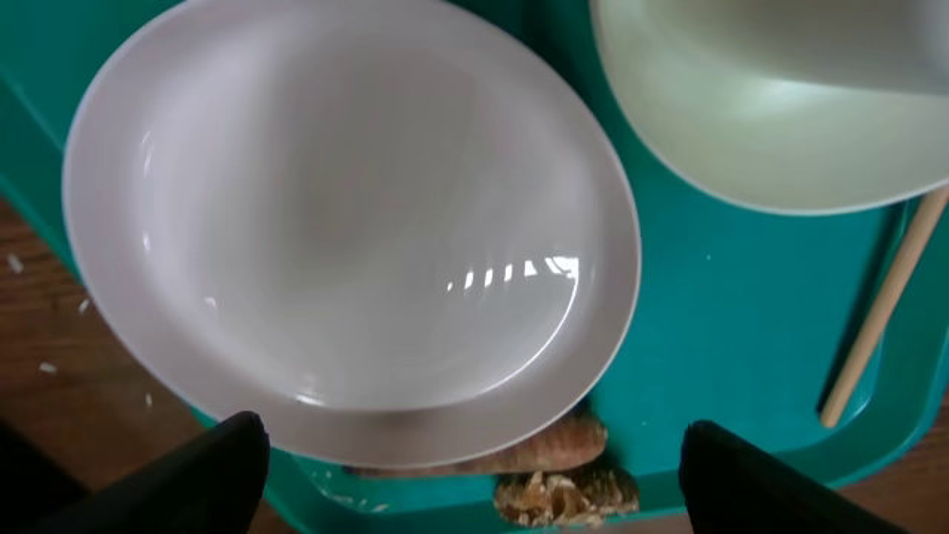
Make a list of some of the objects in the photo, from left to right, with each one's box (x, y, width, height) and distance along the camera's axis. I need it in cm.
- teal plastic tray: [0, 0, 949, 533], 19.3 cm
- white oval plate: [64, 0, 577, 467], 16.7 cm
- brown crumbly food piece: [347, 412, 259, 66], 19.9 cm
- brown crumbly food piece: [494, 466, 145, 61], 22.2 cm
- wooden stick: [820, 187, 129, 240], 16.1 cm

